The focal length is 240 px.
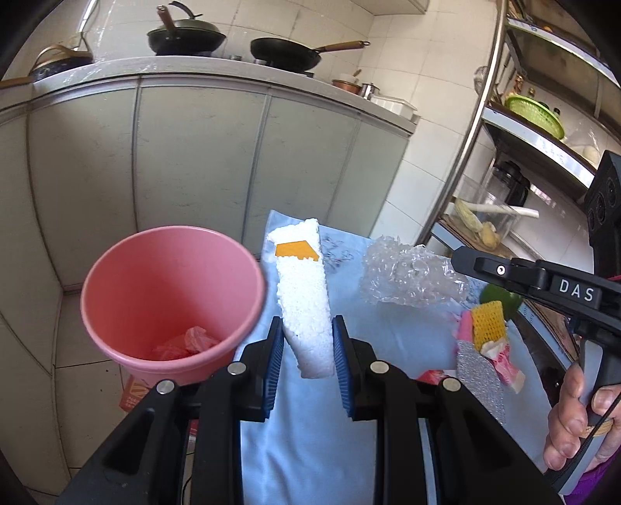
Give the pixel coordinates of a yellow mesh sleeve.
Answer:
(489,323)

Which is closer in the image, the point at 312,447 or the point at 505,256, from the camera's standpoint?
the point at 312,447

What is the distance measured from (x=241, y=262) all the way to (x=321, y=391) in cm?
18.8

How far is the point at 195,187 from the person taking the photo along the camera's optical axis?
671 millimetres

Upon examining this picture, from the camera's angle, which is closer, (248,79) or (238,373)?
(238,373)

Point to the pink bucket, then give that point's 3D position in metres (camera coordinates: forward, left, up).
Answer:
[170,295], at (0.357, 0.233, -0.054)

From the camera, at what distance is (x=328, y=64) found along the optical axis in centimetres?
105.9

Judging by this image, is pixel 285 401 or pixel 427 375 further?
pixel 427 375

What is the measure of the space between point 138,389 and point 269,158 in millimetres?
750

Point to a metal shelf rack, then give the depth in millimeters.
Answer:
(477, 117), 443 millimeters

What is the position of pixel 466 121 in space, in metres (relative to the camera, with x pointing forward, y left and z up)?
(0.758, -0.704, 0.633)

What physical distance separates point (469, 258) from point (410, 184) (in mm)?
1109

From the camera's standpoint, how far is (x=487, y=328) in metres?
0.284

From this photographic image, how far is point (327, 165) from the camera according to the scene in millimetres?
894

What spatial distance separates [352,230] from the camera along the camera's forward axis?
1.254 metres

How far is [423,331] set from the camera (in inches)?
11.64

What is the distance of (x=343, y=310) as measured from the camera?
28.9cm

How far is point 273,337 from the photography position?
0.104 metres

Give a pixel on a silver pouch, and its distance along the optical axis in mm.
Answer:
(477, 369), 208 mm

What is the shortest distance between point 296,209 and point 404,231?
1.964ft

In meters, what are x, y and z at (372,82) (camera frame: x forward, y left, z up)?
(1.085, -0.380, 1.068)

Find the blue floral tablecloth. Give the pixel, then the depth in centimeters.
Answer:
[388, 330], 28.2 centimeters
